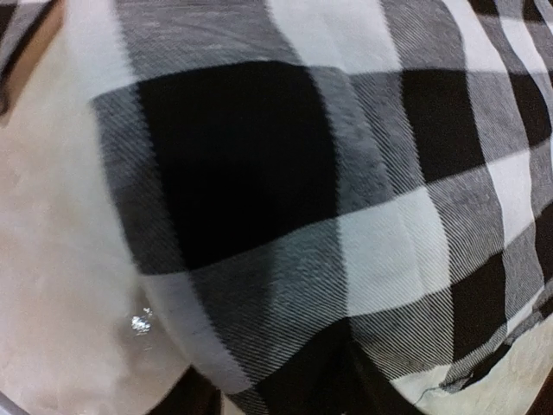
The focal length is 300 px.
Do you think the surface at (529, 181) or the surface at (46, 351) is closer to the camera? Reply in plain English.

The surface at (46, 351) sits closer.

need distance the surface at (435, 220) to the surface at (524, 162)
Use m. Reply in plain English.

Straight line: 0.079 metres.

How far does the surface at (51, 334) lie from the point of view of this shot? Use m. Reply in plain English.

Its depth is about 0.085 metres.

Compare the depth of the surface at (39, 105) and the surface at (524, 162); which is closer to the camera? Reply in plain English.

Going with the surface at (39, 105).

